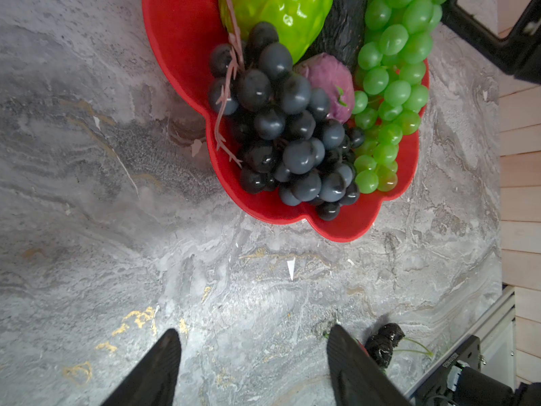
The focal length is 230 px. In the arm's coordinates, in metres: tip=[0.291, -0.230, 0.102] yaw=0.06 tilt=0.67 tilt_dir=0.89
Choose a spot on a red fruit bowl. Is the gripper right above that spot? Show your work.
Red fruit bowl: at (184, 27)
Where the gripper would land: (195, 282)
Gap right in the image ≈ -0.017 m
Gap up in the image ≈ 0.153 m
Image right, in the arm's axes = (cos(yaw), sin(yaw)) = (cos(0.06), sin(0.06)) = (0.998, 0.060)
Image up, in the arm's axes = (-sin(yaw), cos(yaw)) = (-0.060, 0.998)
Move = gap right × image right + gap up × image up = -0.017 × (0.998, 0.060) + 0.153 × (-0.060, 0.998) = (-0.026, 0.152) m
Target = tip + move = (0.291, -0.230) + (-0.026, 0.152) = (0.265, -0.078) m
Distance to move = √((-0.026)² + 0.152²) = 0.154 m
Lined up (within 0.02 m)? 0.154 ≥ 0.02, so no
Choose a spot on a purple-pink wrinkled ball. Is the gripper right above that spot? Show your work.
Purple-pink wrinkled ball: at (328, 75)
Where the gripper would land: (195, 282)
Gap right in the image ≈ 0.075 m
Gap up in the image ≈ 0.139 m
Image right, in the arm's axes = (cos(yaw), sin(yaw)) = (cos(0.06), sin(0.06)) = (0.998, 0.060)
Image up, in the arm's axes = (-sin(yaw), cos(yaw)) = (-0.060, 0.998)
Move = gap right × image right + gap up × image up = 0.075 × (0.998, 0.060) + 0.139 × (-0.060, 0.998) = (0.067, 0.143) m
Target = tip + move = (0.291, -0.230) + (0.067, 0.143) = (0.358, -0.087) m
Distance to move = √(0.067² + 0.143²) = 0.158 m
Lined up (within 0.02 m)? 0.158 ≥ 0.02, so no
